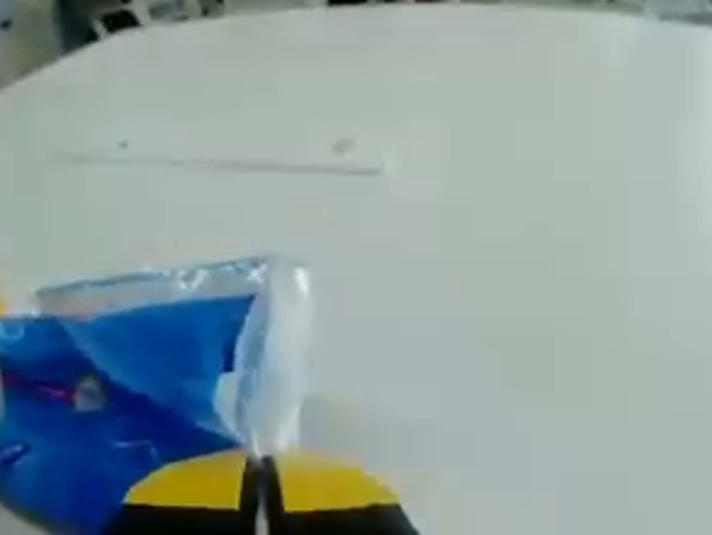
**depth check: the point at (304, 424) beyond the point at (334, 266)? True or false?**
false

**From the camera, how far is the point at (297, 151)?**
36.3 cm

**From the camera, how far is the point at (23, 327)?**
15.9 cm

